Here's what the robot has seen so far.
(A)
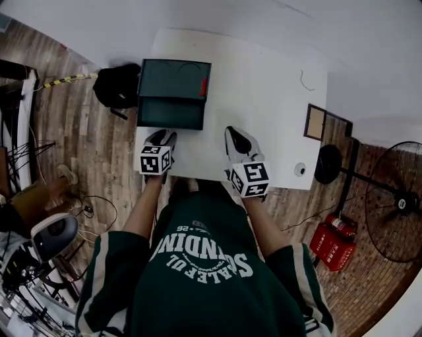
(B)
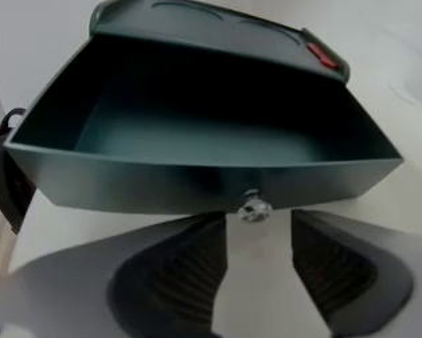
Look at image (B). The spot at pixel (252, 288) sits 5 inches from the camera.
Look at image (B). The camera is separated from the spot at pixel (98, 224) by 5 inches.
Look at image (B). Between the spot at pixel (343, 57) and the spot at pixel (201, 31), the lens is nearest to the spot at pixel (201, 31).
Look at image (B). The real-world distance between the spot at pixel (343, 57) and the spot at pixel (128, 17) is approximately 21 inches.
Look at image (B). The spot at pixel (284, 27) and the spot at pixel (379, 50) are 17 inches apart.
